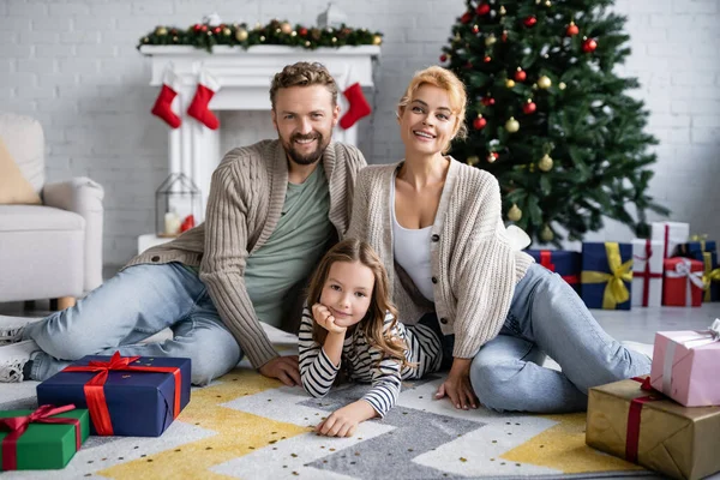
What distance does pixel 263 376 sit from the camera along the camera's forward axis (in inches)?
84.5

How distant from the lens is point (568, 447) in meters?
1.61

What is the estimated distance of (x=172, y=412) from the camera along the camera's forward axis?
5.57 feet

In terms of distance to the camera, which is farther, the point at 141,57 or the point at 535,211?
the point at 141,57

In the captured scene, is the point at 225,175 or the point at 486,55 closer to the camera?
the point at 225,175

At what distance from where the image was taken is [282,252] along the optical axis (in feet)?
7.29

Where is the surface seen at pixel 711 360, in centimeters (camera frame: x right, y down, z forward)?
(67, 23, 146)

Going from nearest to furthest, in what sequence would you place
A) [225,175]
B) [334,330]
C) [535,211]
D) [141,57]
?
[334,330] → [225,175] → [535,211] → [141,57]

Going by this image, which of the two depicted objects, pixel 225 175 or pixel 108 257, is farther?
pixel 108 257

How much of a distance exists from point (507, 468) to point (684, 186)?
3393 mm

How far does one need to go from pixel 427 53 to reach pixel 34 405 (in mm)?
3285

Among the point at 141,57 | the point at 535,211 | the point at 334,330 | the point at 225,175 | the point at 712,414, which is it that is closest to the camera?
the point at 712,414

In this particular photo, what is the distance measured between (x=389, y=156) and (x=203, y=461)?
327 cm

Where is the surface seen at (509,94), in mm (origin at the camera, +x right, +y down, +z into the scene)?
(675, -659, 3459)

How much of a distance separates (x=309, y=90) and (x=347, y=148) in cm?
26

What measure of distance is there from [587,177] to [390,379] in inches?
73.4

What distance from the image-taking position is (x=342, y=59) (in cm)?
417

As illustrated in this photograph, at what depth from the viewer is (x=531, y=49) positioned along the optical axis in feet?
11.3

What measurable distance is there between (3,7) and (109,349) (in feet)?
11.1

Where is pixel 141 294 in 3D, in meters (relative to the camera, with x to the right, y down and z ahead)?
(-0.60, 0.15, 2.09)

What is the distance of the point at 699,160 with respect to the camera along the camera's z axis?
4.38 metres

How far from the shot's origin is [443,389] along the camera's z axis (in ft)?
6.39

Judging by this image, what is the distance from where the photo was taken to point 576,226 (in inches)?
144
